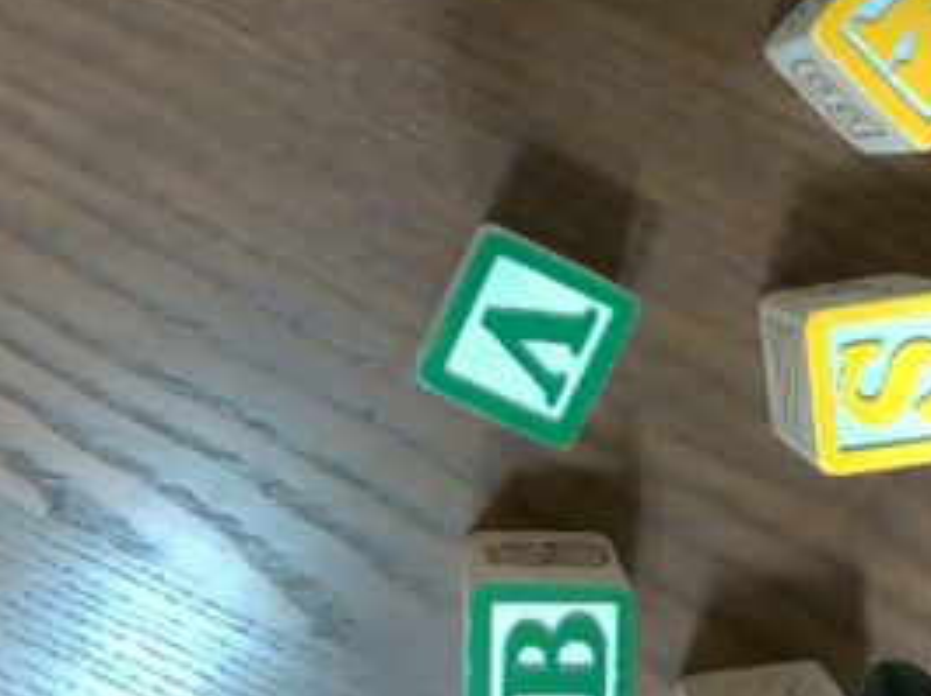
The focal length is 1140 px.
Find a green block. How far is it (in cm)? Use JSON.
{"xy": [533, 327], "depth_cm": 19.9}
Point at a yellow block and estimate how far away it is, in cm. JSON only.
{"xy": [929, 29], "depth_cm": 19.0}
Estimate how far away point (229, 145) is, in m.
0.227
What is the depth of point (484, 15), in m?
0.222
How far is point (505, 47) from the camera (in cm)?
22.2
